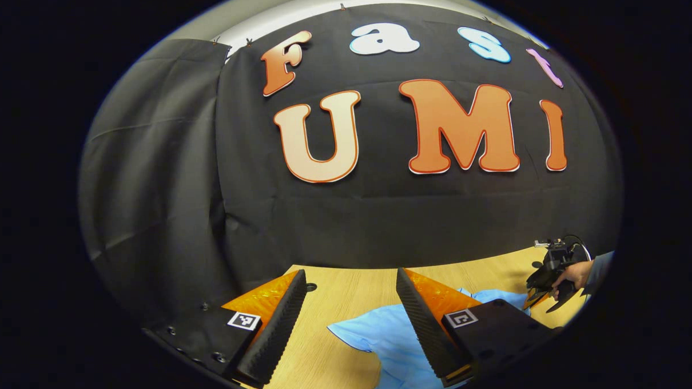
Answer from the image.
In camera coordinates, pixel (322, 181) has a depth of 0.568 metres.
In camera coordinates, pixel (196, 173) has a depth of 0.522 metres.
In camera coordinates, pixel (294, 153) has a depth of 0.580 metres.
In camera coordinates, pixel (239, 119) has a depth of 0.605 metres.
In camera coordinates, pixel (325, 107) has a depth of 0.511 metres.
